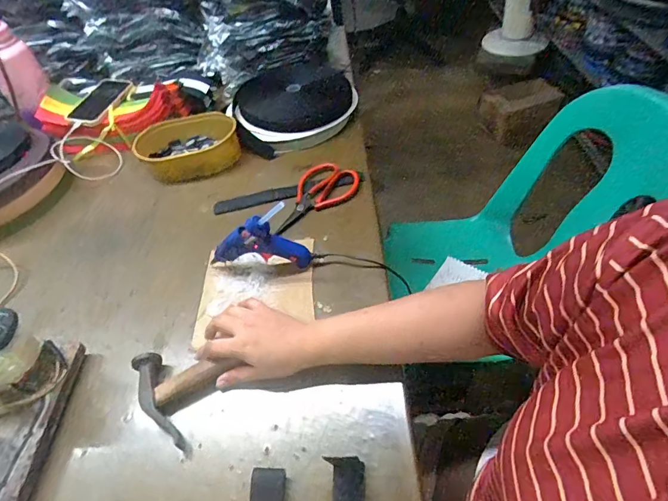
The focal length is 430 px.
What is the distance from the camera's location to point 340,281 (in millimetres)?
593

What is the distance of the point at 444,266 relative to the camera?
93.3 centimetres

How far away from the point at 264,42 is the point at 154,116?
0.877ft

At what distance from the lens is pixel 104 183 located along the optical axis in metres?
0.801

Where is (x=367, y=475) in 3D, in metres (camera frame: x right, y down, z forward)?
(0.033, 0.223, 0.423)

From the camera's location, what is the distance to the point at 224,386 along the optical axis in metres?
0.494

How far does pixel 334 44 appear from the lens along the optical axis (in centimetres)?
93.5

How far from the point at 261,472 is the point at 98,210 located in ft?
1.853

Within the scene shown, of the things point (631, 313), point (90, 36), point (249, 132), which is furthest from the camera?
point (90, 36)

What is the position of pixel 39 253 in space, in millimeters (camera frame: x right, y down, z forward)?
(-479, 4, 693)

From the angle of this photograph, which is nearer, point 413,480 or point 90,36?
point 413,480

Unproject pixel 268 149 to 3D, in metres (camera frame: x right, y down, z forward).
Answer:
(-0.125, -0.192, 0.807)

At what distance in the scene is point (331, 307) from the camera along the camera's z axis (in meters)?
0.569

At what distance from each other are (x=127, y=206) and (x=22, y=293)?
0.214 meters

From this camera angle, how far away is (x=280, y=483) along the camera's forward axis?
16.54 inches

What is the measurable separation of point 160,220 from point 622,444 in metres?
0.698

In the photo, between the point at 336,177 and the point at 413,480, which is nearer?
the point at 413,480

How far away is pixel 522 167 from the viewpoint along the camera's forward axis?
90.8 cm

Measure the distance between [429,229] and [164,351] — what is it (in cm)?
65.7

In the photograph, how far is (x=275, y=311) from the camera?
1.672 feet

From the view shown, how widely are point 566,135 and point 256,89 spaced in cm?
65.5

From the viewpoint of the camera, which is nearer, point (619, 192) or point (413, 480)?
point (413, 480)

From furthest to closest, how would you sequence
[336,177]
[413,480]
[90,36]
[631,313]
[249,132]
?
1. [90,36]
2. [249,132]
3. [336,177]
4. [413,480]
5. [631,313]
